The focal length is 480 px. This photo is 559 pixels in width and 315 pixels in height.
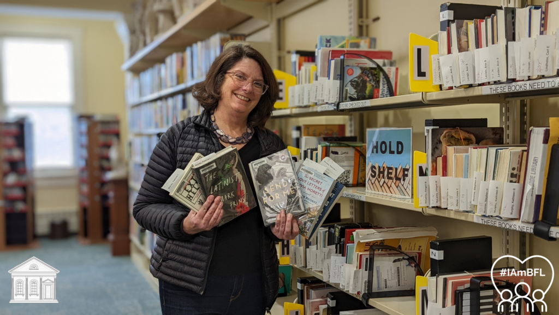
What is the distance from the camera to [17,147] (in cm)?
686

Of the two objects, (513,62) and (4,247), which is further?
(4,247)

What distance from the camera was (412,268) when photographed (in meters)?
2.02

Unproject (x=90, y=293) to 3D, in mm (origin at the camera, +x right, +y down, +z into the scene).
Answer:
(-1807, 1299, 4594)

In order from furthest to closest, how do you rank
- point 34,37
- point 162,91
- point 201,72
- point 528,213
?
point 34,37 → point 162,91 → point 201,72 → point 528,213

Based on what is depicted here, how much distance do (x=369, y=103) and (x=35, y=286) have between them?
5.38ft

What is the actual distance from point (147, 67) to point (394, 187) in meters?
4.68

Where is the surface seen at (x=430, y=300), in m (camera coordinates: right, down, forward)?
(0.51, 0.48, 1.61)

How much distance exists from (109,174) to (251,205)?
5.00 metres

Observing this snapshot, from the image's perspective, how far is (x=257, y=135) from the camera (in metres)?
1.83

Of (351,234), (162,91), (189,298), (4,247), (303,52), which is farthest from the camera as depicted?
(4,247)

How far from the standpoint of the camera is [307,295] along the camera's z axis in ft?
7.91

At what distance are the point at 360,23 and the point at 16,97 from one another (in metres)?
6.97

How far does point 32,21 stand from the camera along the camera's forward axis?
307 inches

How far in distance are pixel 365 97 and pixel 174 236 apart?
1.06 m

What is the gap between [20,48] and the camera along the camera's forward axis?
777cm

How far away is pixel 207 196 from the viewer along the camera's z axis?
5.25 feet

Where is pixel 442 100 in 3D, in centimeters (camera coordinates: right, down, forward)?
(57, -20, 169)

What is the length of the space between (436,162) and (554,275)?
604 millimetres

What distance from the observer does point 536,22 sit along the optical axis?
4.35 ft

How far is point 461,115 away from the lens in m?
2.08

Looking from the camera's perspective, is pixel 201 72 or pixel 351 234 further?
pixel 201 72

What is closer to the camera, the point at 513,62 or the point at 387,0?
the point at 513,62
